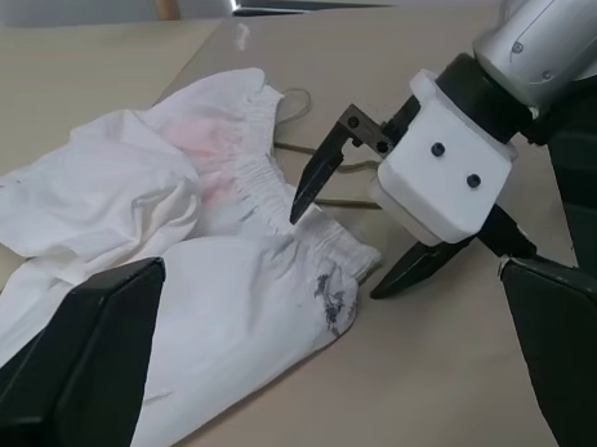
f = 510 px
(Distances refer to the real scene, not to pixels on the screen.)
Report the point-to-point distance between pixel (130,114) and pixel (565,338). Answer: Around 39.8 cm
Which lies at a shorter distance from the camera: pixel (286,134) or pixel (125,134)? Answer: Pixel (125,134)
How much distance separates the camera from pixel (130,114)? Answer: Around 41.8 cm
Say whether pixel (8,17) is located less than 200 cm from the camera that shot this. Yes or no? Answer: Yes
what depth is pixel (476,89) at Answer: Around 24.3 cm
How far off is pixel (565,338) from whoever took this picture? Answer: Around 8.2 cm
I'd like the distance from the camera to pixel (85,175). Answer: Around 36.4 cm
